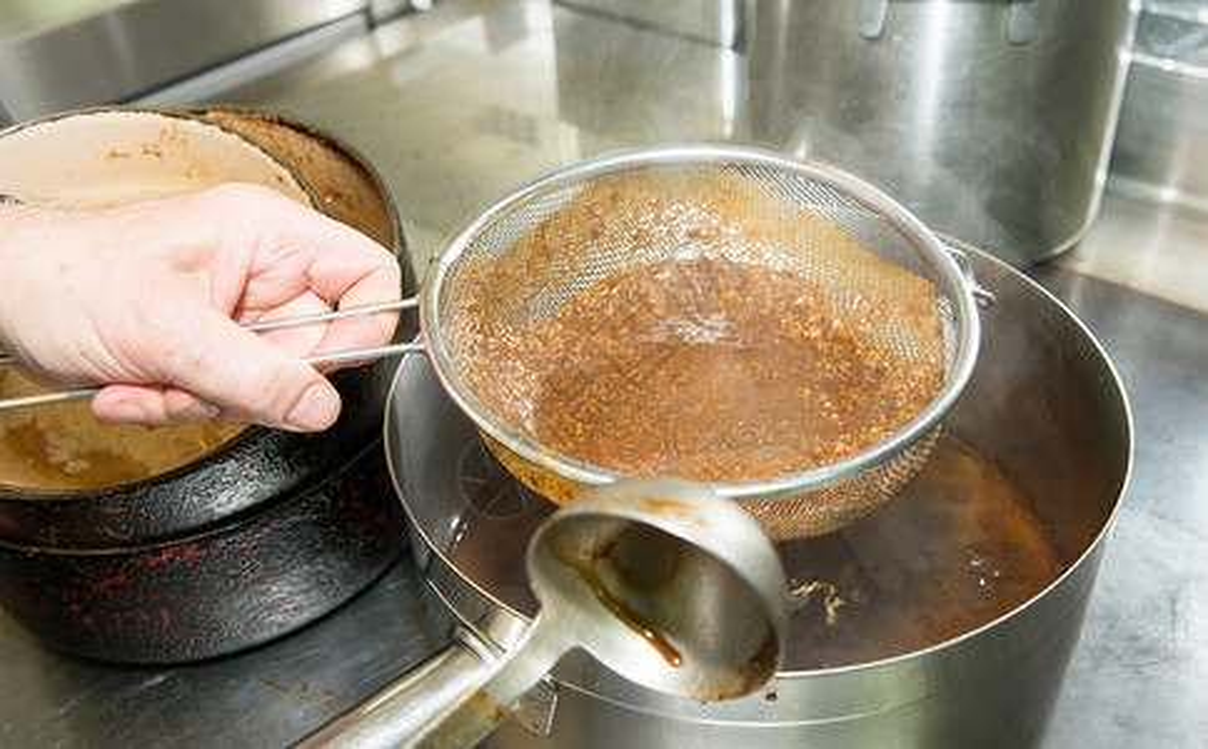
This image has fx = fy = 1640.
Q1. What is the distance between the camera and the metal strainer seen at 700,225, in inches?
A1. It's roughly 30 inches from the lens.

